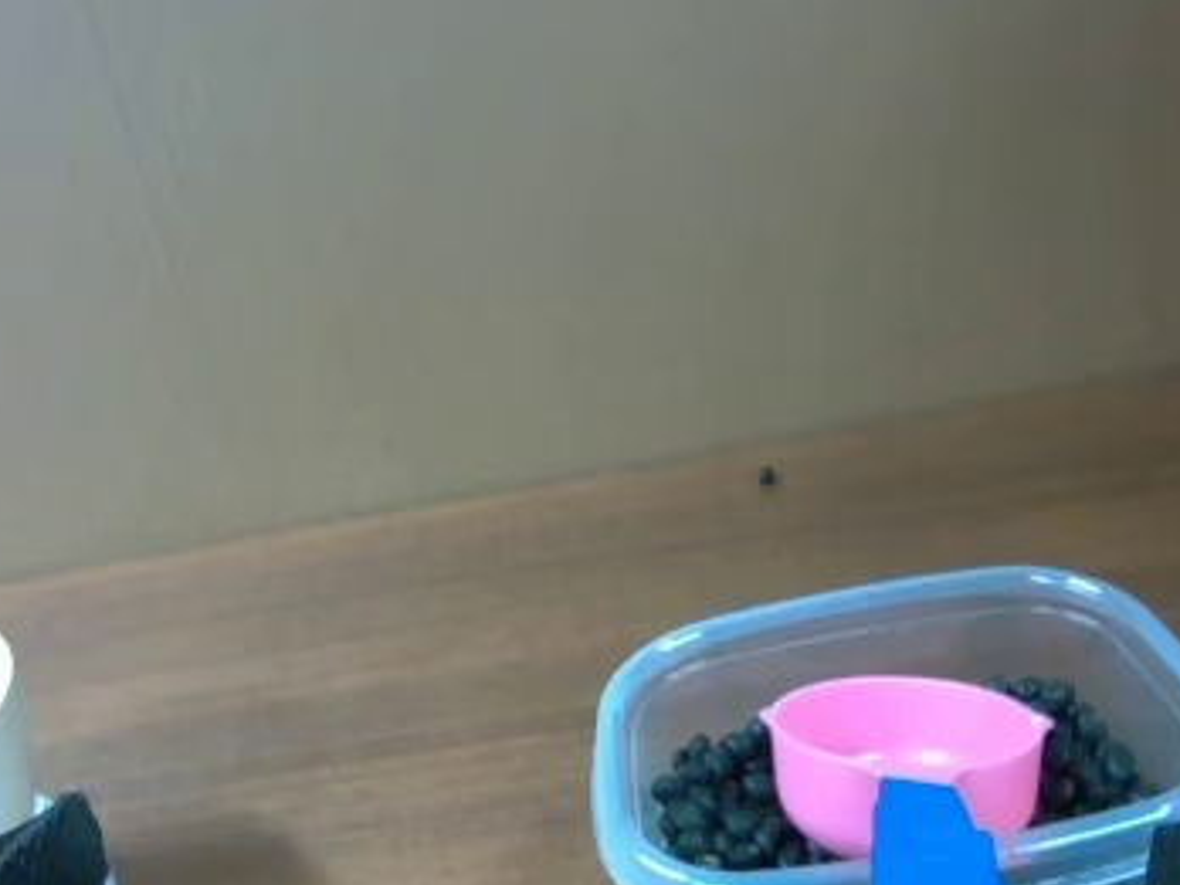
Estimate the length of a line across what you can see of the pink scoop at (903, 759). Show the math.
Real size ≈ 7.1 cm
Edges: (776, 779), (1041, 739)
Size in pixels = √((1041 − 776)² + (779 − 739)²) = 268 px
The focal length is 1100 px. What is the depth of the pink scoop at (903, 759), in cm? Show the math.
Depth = focal length × real size / size in pixels = 1100 × 7.1 / 268 = 29.1 cm
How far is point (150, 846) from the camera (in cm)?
40.9
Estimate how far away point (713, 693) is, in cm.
34.1
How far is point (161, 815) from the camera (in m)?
0.425
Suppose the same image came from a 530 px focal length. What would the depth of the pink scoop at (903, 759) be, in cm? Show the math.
Depth = focal length × real size / size in pixels = 530 × 7.1 / 268 = 14.0 cm
